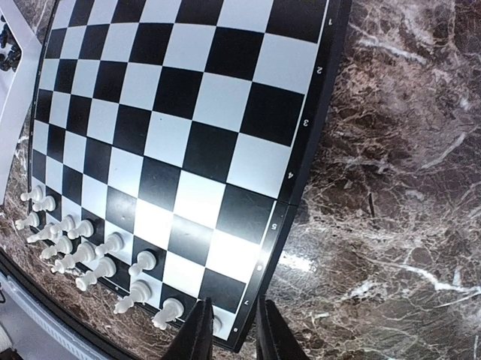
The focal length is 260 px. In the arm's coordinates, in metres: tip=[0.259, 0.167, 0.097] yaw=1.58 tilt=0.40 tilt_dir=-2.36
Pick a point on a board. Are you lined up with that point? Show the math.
Board: pixel (179, 114)
Going straight down, the gripper lands at: (265, 245)
Offset right in the image ≈ -0.057 m
Offset up in the image ≈ 0.083 m
Image right, in the arm's axes = (cos(yaw), sin(yaw)) = (cos(1.58), sin(1.58)) = (-0.009, 1.000)
Image up, in the arm's axes = (-sin(yaw), cos(yaw)) = (-1.000, -0.009)
Move = offset right × image right + offset up × image up = -0.057 × (-0.009, 1.000) + 0.083 × (-1.000, -0.009) = (-0.082, -0.058) m
Goal = tip + move = (0.259, 0.167) + (-0.082, -0.058) = (0.177, 0.109) m
Length of the move = √((-0.082)² + (-0.058)²) = 0.100 m
Lined up (within 0.02 m)? 0.100 ≥ 0.02, so no
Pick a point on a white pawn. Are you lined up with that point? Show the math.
White pawn: pixel (106, 269)
Going straight down, the gripper lands at: (265, 245)
Offset right in the image ≈ -0.135 m
Offset up in the image ≈ -0.042 m
Image right, in the arm's axes = (cos(yaw), sin(yaw)) = (cos(1.58), sin(1.58)) = (-0.009, 1.000)
Image up, in the arm's axes = (-sin(yaw), cos(yaw)) = (-1.000, -0.009)
Move = offset right × image right + offset up × image up = -0.135 × (-0.009, 1.000) + (-0.042) × (-1.000, -0.009) = (0.043, -0.135) m
Goal = tip + move = (0.259, 0.167) + (0.043, -0.135) = (0.302, 0.032) m
Length of the move = √(0.043² + (-0.135)²) = 0.142 m
Lined up (within 0.02 m)? 0.142 ≥ 0.02, so no
